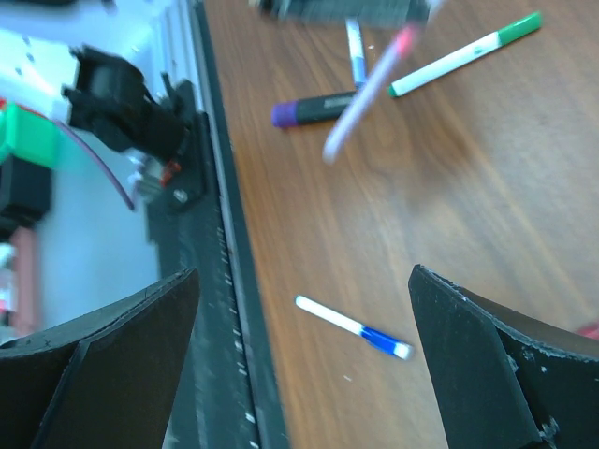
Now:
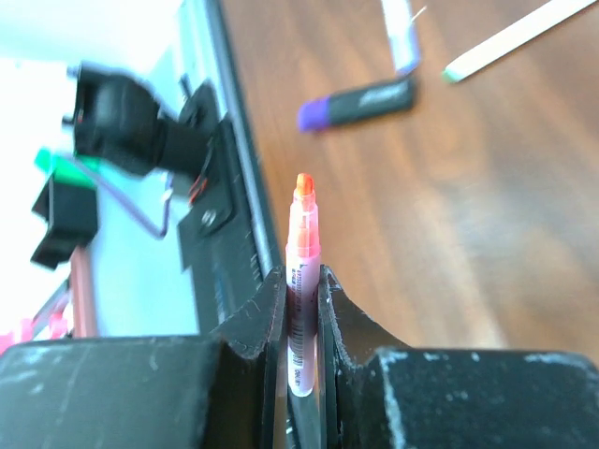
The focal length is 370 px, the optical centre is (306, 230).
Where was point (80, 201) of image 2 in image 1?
[35, 179]
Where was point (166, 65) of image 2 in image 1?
[143, 61]
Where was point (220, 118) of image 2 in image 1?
[197, 111]
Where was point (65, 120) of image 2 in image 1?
[66, 90]
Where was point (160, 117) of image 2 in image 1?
[147, 100]
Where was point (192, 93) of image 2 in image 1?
[172, 86]
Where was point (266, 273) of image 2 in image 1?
[230, 244]
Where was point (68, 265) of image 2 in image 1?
[11, 245]
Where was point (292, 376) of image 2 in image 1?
moved
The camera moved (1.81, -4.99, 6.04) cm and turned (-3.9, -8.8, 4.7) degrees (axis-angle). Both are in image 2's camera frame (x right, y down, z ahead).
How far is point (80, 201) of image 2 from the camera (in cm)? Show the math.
Match in image 1: (35, 179)
Lens distortion: small
Corrected for the turn = (35, 179) rotated by (3.9, 8.8, -4.7) degrees = (108, 177)
Parallax in x = 108 − 80 = 28 px
Pixels from centre = 108 − 306 = -198 px
Depth = (focal length × move right − pixels from centre × move ahead) / parallax = (370 × 1.81 − (-198) × 6.04) / 28 = (669.7 − (-1195.92)) / 28 = 1865.62 / 28 = 66.6 cm
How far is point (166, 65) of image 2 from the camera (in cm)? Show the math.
Match in image 1: (143, 61)
Lens distortion: small
Corrected for the turn = (143, 61) rotated by (3.9, 8.8, -4.7) degrees = (189, 52)
Parallax in x = 189 − 166 = 23 px
Pixels from centre = 189 − 306 = -117 px
Depth = (focal length × move right − pixels from centre × move ahead) / parallax = (370 × 1.81 − (-117) × 6.04) / 23 = (669.7 − (-706.68)) / 23 = 1376.38 / 23 = 59.8 cm
